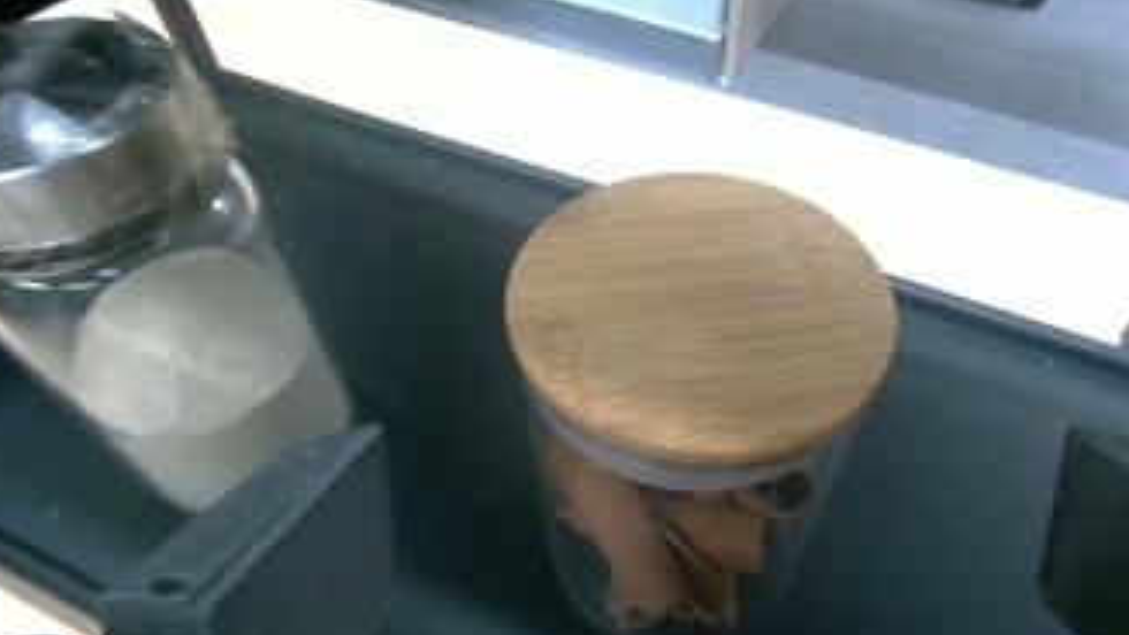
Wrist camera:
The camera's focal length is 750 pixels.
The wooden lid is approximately 66 millimetres in width.
